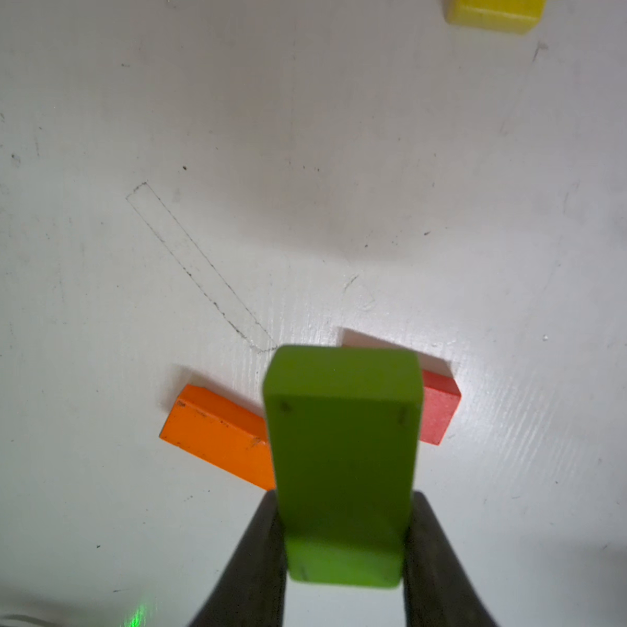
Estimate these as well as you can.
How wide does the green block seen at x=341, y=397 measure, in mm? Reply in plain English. The green block seen at x=341, y=397 measures 29 mm across.
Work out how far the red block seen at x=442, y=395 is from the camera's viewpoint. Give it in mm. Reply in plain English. The depth of the red block seen at x=442, y=395 is 161 mm.
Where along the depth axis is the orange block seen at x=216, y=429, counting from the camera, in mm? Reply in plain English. The orange block seen at x=216, y=429 appears at a camera distance of 175 mm.
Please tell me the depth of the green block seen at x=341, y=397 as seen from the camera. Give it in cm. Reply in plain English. The green block seen at x=341, y=397 has a depth from the camera of 6.5 cm.
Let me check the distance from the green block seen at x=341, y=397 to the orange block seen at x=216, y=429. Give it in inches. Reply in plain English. Between the green block seen at x=341, y=397 and the orange block seen at x=216, y=429, the distance is 5.3 in.
